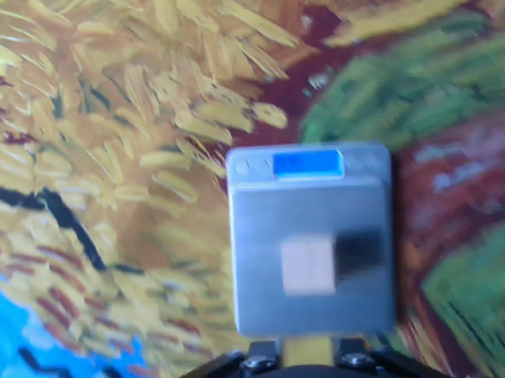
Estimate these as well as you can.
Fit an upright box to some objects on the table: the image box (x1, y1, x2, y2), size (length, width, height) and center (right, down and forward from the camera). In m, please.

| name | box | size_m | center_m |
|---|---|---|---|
| silver digital scale | [226, 143, 395, 338] | [0.122, 0.103, 0.018] | [0.038, 0.033, 0.334] |

